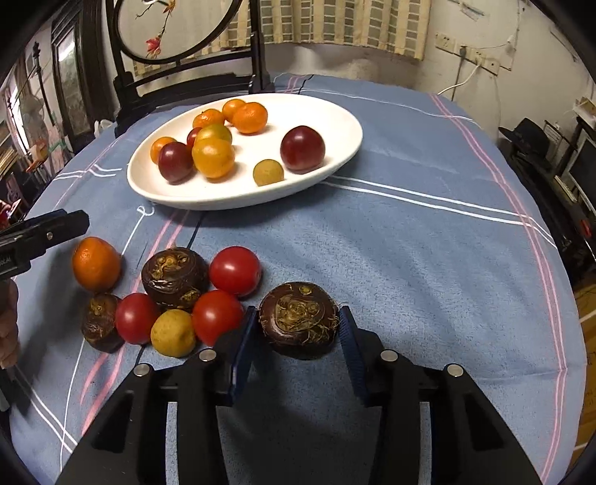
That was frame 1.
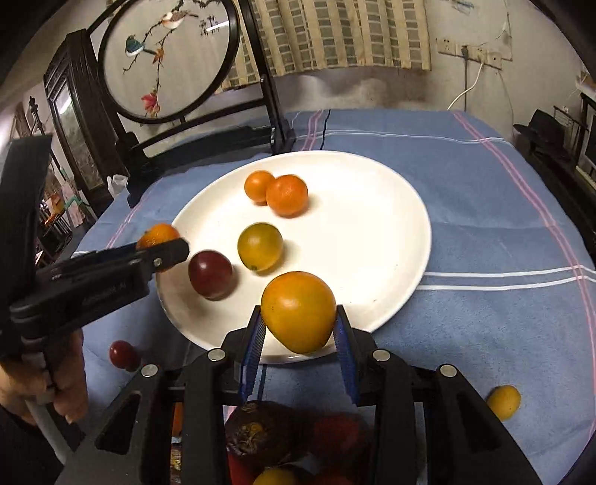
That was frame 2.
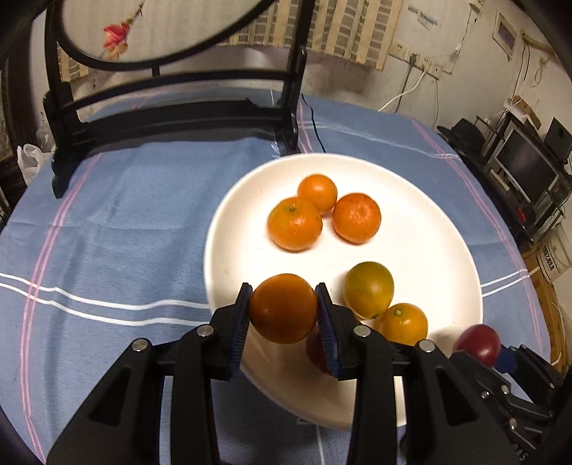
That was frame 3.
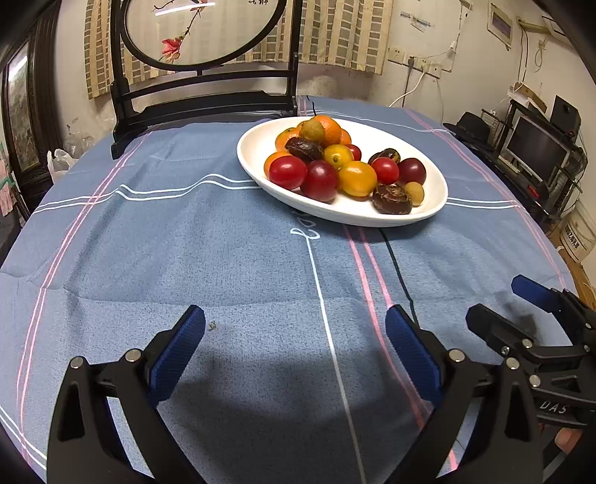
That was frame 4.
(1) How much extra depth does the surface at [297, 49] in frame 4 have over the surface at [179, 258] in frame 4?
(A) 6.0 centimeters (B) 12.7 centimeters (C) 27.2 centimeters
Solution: B
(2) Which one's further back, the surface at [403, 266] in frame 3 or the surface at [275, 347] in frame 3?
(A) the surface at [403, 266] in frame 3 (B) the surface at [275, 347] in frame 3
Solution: A
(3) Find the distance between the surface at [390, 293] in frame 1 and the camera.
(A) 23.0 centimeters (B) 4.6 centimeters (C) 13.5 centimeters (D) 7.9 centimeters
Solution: C
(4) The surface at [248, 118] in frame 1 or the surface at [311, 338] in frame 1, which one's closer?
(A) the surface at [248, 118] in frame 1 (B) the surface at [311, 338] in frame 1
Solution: B
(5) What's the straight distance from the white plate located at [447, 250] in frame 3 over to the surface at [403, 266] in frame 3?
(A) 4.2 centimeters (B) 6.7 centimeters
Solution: B
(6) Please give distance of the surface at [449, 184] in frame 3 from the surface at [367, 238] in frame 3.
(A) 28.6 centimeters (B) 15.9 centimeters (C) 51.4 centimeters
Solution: A
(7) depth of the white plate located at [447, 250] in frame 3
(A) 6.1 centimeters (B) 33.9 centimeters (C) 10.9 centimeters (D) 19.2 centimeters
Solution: D
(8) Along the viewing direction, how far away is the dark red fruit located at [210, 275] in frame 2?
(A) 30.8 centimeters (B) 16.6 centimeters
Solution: B
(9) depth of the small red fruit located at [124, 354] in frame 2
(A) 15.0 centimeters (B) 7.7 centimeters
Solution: A
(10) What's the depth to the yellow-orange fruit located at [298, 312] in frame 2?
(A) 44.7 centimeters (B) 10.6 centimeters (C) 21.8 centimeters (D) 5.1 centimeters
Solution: B
